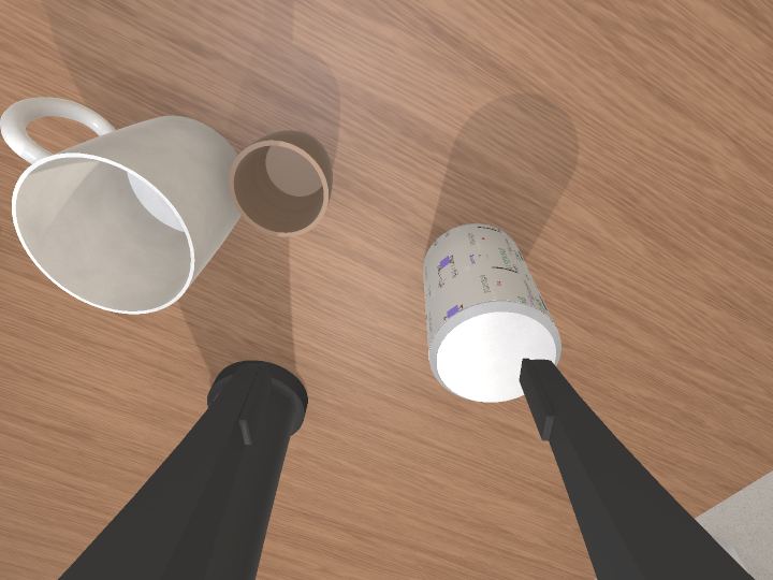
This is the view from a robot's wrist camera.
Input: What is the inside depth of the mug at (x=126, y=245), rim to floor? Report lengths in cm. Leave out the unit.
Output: 9.9
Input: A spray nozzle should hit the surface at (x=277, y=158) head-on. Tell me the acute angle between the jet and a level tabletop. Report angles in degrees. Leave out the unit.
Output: 90
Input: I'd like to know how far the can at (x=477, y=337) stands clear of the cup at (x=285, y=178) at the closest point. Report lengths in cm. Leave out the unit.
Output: 8.1
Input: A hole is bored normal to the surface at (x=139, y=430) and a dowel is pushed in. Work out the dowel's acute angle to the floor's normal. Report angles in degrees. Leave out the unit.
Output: 0
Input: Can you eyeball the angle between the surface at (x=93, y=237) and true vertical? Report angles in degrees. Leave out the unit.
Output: 1
